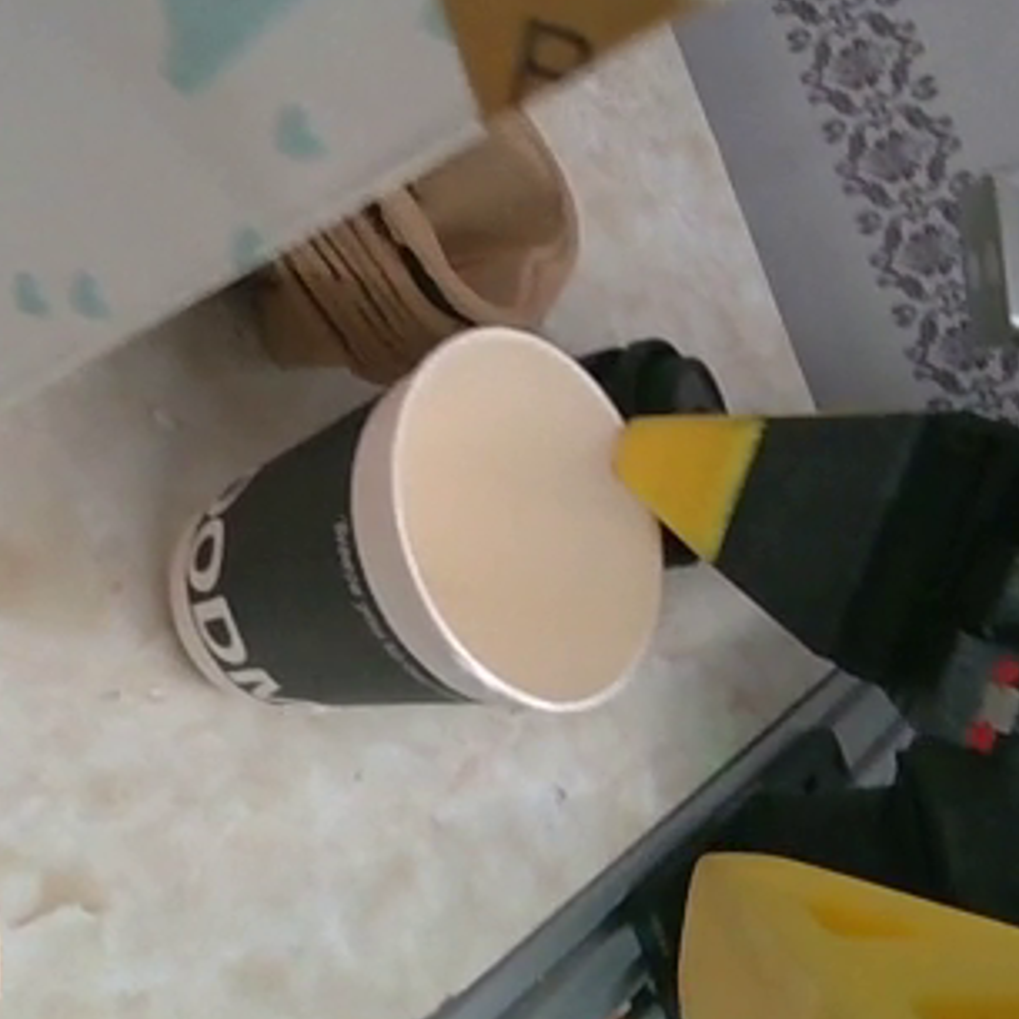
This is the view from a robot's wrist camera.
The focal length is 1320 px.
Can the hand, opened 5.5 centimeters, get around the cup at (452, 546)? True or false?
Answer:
false
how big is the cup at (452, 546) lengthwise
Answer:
about 12 centimeters
